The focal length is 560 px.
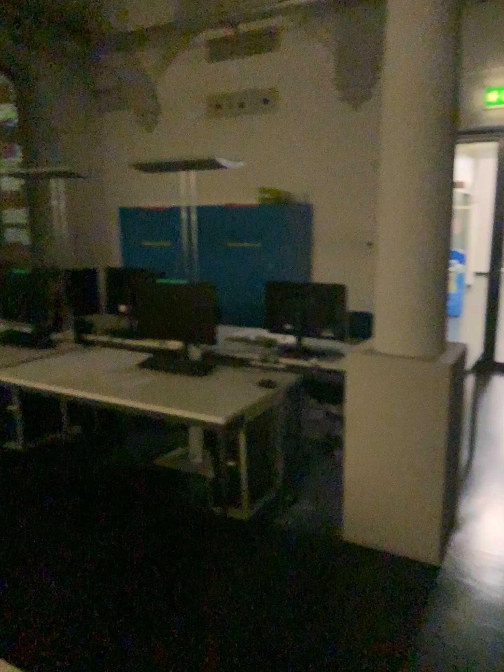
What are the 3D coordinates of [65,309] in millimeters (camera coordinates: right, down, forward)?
(-1437, -146, 4383)

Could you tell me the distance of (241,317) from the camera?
4.88 meters

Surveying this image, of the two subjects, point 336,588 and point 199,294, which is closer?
point 336,588

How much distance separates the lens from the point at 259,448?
2965mm

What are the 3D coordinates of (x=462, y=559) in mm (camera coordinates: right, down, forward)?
(979, 1069, 2621)

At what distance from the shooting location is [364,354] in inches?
104

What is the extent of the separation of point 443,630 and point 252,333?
2.32 meters

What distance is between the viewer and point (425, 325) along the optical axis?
2525 millimetres

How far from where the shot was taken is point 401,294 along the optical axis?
2576 millimetres

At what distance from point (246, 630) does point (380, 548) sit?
2.71 ft

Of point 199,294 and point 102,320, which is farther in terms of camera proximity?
point 102,320

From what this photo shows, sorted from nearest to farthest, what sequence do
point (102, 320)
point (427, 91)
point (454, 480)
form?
point (427, 91), point (454, 480), point (102, 320)

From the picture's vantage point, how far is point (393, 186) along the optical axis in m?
2.49

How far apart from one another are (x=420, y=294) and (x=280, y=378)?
923mm

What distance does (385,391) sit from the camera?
2.58 meters

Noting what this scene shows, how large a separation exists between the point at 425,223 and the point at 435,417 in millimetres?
854

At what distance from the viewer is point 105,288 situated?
427 centimetres

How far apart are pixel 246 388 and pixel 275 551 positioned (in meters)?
0.80

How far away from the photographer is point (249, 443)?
2963 mm

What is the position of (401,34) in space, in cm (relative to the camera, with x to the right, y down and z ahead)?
(64, -126, 241)

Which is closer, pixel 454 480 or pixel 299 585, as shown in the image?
pixel 299 585

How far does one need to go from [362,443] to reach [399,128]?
4.68 ft

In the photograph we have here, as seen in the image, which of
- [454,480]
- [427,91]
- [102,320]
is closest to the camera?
[427,91]
